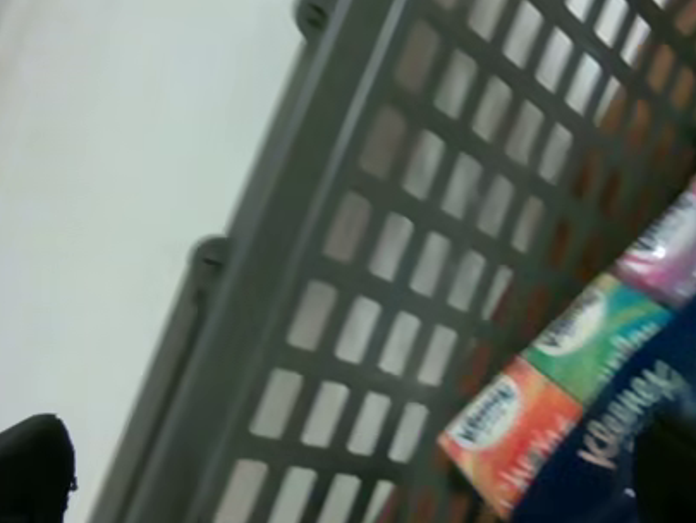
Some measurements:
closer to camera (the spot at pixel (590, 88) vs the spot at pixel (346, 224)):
the spot at pixel (346, 224)
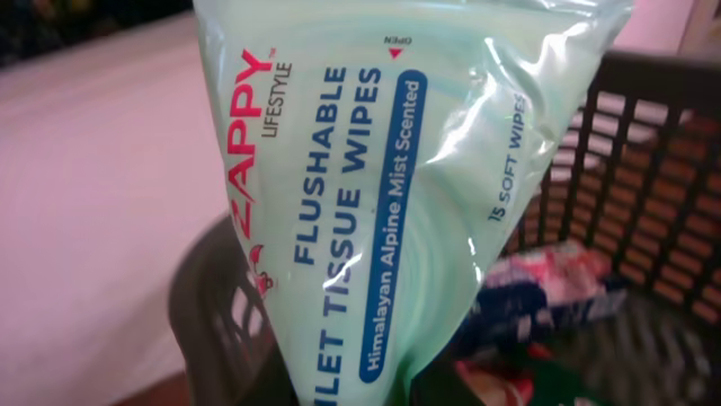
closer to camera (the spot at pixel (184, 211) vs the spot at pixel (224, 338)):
the spot at pixel (224, 338)
